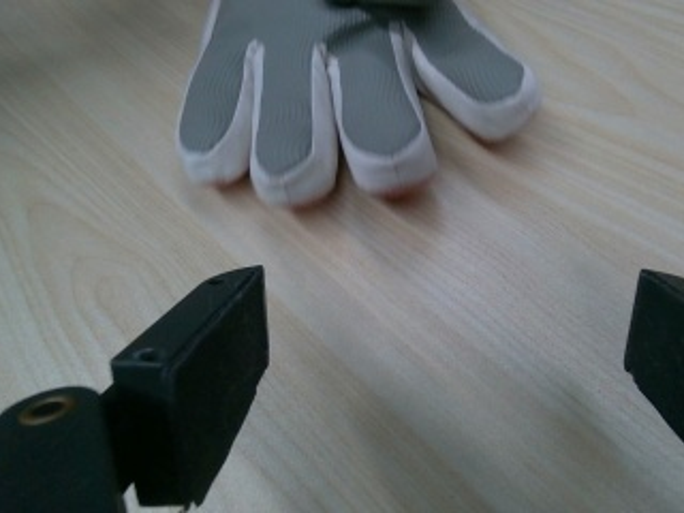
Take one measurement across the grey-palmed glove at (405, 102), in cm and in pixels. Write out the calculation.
Physical span: about 11.7 cm
Opposite edges: (184, 102), (537, 102)
Apparent span = 537 - 184 = 353 px
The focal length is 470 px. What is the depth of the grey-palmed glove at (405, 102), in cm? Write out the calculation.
Distance = focal length * physical span / apparent span = 470 * 11.7 / 353 = 15.6 cm
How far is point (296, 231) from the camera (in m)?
0.154
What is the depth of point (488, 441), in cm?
11.6
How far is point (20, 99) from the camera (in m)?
0.206
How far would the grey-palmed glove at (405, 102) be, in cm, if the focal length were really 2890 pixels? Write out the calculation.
Distance = focal length * physical span / apparent span = 2890 * 11.7 / 353 = 95.8 cm
